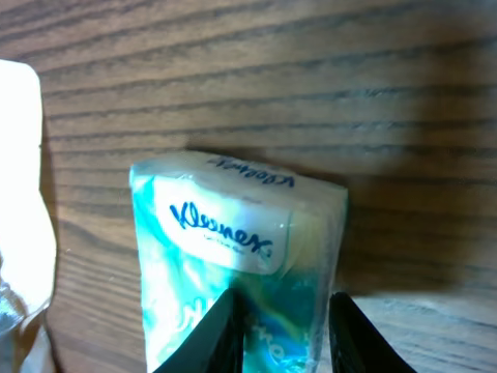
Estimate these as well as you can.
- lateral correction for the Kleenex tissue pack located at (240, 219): Left.
